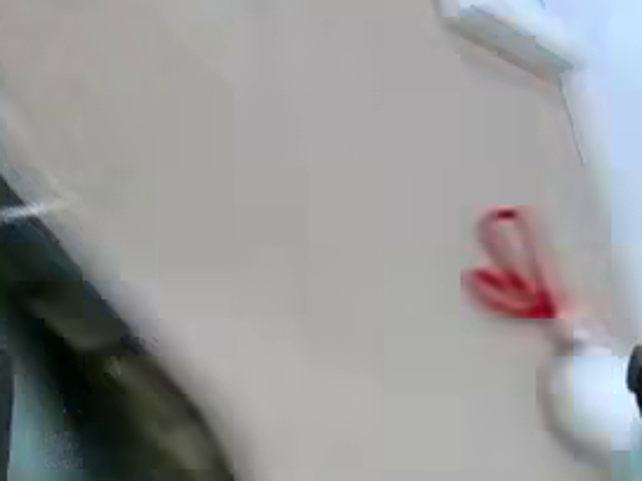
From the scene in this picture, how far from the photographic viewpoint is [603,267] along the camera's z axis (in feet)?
2.293

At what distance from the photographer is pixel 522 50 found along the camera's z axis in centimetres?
71.7

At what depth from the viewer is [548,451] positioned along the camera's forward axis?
0.499 m

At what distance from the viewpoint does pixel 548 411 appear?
0.511 m

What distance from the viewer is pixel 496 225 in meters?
0.554

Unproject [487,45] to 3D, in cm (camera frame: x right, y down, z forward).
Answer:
(11.4, -13.5, 67.3)

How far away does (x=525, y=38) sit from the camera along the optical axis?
70.8 centimetres

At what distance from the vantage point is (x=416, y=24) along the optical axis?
579 mm

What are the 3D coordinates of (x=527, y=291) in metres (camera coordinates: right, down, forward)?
(0.116, 0.029, 0.546)

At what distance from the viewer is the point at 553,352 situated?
0.549 m

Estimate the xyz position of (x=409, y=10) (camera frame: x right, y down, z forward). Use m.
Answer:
(0.052, -0.137, 0.577)

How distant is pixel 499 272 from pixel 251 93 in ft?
0.659

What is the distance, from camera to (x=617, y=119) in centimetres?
71.4
